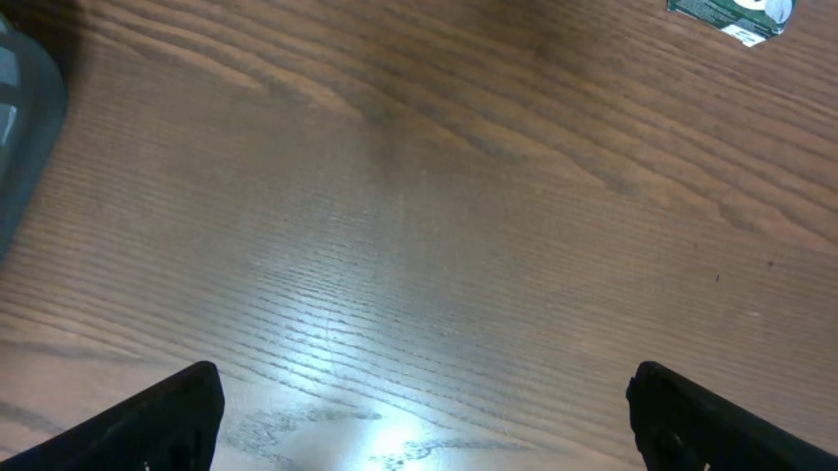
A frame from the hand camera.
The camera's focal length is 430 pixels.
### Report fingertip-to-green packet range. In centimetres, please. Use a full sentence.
The gap from the gripper tips to the green packet is around 29.6 cm.

